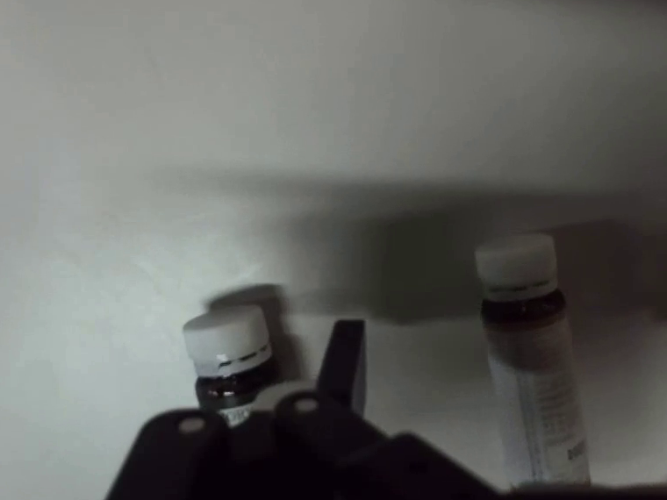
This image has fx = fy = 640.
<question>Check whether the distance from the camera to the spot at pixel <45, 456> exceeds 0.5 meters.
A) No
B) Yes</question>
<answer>A)</answer>
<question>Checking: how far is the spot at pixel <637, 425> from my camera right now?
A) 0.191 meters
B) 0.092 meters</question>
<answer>A)</answer>
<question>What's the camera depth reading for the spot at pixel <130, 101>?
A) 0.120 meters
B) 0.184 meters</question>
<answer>B)</answer>
